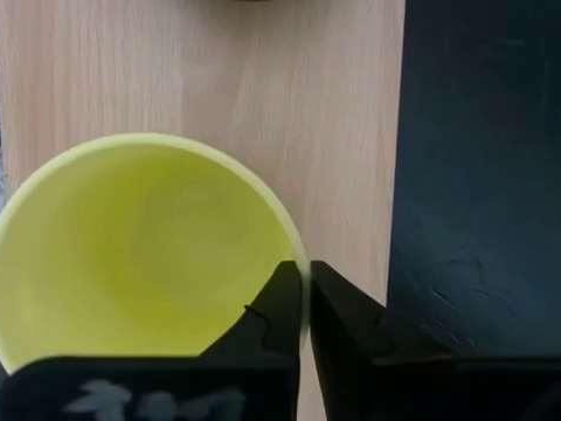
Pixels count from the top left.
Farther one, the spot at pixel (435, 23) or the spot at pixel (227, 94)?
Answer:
the spot at pixel (435, 23)
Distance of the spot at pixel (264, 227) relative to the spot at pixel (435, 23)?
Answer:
around 16.2 cm
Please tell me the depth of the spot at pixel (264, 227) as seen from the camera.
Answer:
around 15.4 cm
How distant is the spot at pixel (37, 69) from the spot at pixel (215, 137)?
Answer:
around 8.9 cm
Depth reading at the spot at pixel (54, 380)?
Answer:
around 3.4 cm
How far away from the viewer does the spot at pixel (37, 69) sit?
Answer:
around 17.2 cm
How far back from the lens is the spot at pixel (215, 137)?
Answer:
around 18.1 cm
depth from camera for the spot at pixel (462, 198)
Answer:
around 23.5 cm
